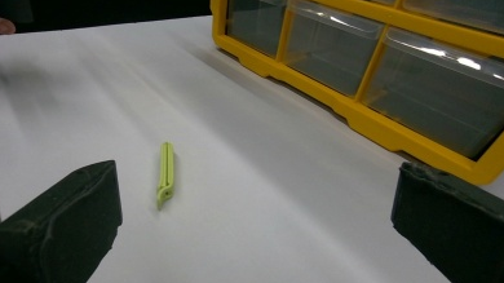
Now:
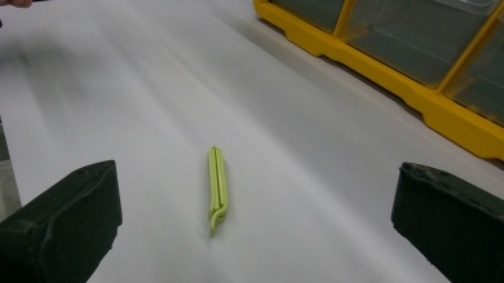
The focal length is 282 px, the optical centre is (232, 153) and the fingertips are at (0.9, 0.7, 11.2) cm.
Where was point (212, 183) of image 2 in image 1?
[162, 167]
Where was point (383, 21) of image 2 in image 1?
[319, 49]
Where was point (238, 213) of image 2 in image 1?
[184, 194]
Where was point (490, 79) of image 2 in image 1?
[400, 92]
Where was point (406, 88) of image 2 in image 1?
[332, 99]
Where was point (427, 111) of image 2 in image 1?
[349, 116]
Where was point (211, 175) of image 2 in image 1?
[161, 162]
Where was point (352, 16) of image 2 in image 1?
[290, 44]
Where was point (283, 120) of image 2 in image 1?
[230, 125]
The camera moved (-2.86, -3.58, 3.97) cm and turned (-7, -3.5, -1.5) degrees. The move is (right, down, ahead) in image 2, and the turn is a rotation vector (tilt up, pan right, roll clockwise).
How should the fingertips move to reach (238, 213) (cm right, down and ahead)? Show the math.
Same point in image 1: (184, 194)
Lens distortion: small
Without the rotation = (184, 194) rotated by (7, 3.5, 1.5) degrees = (201, 158)
Disparity in y = 158 - 213 = -55 px
Pixels from centre = 158 - 153 = 5 px
Depth = (focal length * move down - pixels from centre * move ahead) / disparity = (282 * (-3.58) - 5 * 3.97) / (-55) = (-1009.56 - 19.85) / (-55) = -1029.41 / (-55) = 18.7 cm
Right of the camera = (x - centre x) * depth / focal length = (238 - 232) * 18.7 / 282 = 0.4 cm
Down from the camera = (y - centre y) * depth / focal length = (213 - 153) * 18.7 / 282 = 4.0 cm
From the fingertips = (right, down, depth) - fingertips = (0.4, 4.0, 18.7) - (0.9, 0.7, 11.2) = (-0.5, 3.3, 7.5) cm
Would closing now pinch that exact spot? no
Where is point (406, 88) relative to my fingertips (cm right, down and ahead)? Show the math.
Same point in image 1: (332, 99)
Lens distortion: small
Without the rotation = (332, 99) rotated by (7, 3.5, 1.5) degrees = (357, 63)
Disparity in x = 357 - 406 = -49 px
Pixels from centre = 357 - 232 = 125 px
Depth = (focal length * move right - pixels from centre * move ahead) / disparity = (282 * (-2.86) - 125 * 3.97) / (-49) = (-806.52 - 496.25) / (-49) = -1302.77 / (-49) = 26.6 cm
Right of the camera ~ 16.6 cm
Down from the camera ~ -6.2 cm
From the fingertips = (right, down, depth) - fingertips = (16.6, -6.2, 26.6) - (0.9, 0.7, 11.2) = (15.7, -6.9, 15.4) cm
Would closing now pinch that exact spot? no
